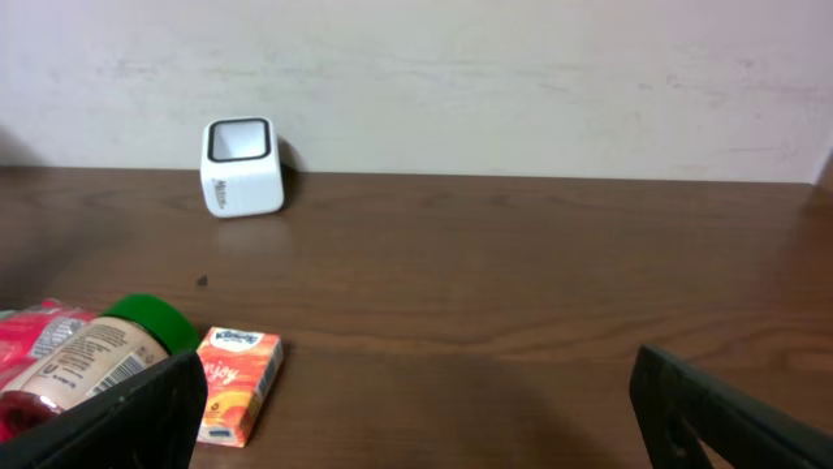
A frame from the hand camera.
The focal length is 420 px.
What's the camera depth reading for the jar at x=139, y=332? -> approximately 25.3 cm
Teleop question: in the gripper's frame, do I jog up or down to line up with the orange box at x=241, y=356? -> down
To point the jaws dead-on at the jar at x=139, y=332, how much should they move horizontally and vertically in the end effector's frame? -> 16.6 cm to the left / 8.9 cm down
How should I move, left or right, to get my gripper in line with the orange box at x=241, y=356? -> left
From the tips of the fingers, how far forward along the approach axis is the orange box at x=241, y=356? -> approximately 14.7 cm
